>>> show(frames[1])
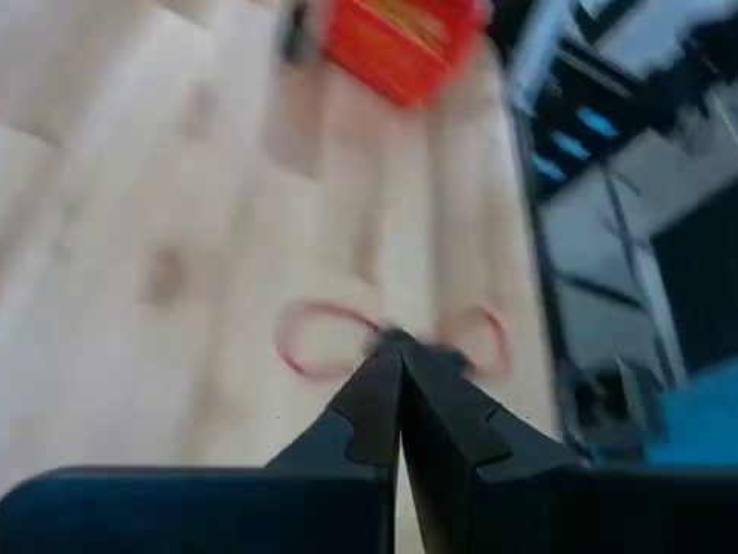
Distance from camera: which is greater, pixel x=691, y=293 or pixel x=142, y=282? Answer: Pixel x=691, y=293
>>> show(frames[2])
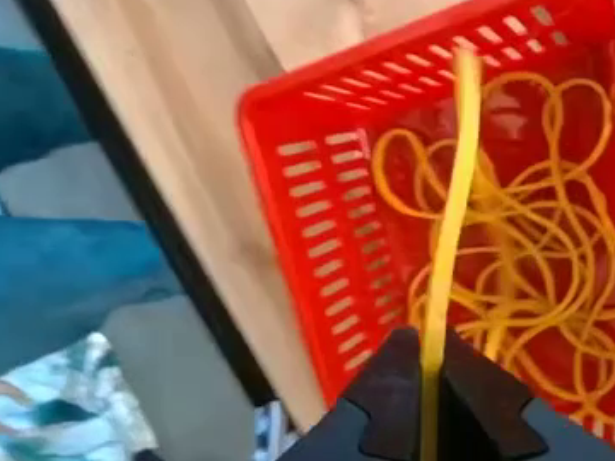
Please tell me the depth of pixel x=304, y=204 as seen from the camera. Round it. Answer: About 19 centimeters
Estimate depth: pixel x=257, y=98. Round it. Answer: About 17 centimeters
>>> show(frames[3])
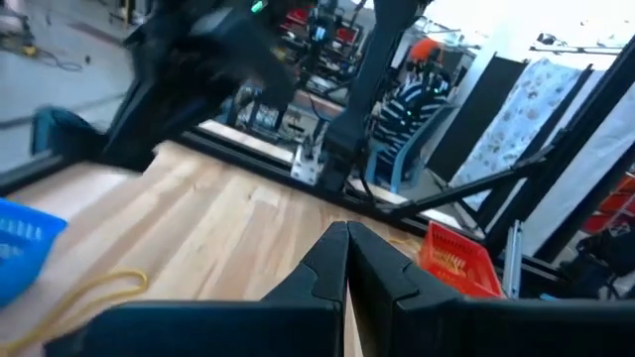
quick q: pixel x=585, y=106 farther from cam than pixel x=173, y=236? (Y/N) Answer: Y
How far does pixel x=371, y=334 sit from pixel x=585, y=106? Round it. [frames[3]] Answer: About 67 centimeters
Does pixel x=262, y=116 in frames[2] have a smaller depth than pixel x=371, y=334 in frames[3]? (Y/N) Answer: N
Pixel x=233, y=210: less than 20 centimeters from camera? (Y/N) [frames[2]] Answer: N
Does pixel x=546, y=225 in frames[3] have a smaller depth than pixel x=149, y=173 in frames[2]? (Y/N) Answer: N
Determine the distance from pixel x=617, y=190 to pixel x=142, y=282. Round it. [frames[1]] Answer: About 263 centimeters
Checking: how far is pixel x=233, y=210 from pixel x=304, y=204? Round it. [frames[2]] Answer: About 8 centimeters
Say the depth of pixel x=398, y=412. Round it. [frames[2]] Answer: About 7 centimeters
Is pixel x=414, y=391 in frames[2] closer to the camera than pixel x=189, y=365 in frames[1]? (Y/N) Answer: Y
